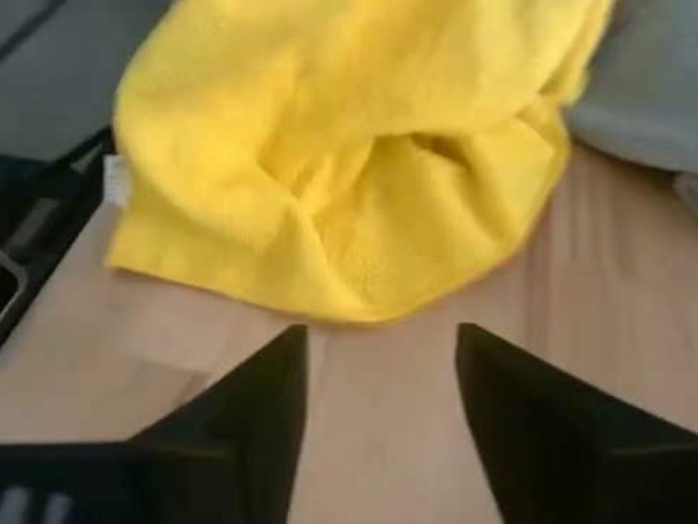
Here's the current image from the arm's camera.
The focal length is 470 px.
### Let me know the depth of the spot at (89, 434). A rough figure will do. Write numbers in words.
eighteen centimetres

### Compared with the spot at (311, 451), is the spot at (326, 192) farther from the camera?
yes

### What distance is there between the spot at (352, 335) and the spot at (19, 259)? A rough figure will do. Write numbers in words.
sixteen centimetres

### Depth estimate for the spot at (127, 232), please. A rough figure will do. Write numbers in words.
twenty-two centimetres

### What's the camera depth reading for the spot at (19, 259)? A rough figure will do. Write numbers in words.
twenty-one centimetres

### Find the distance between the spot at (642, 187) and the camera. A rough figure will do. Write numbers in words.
twenty-four centimetres

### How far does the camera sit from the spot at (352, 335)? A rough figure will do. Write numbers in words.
twenty centimetres

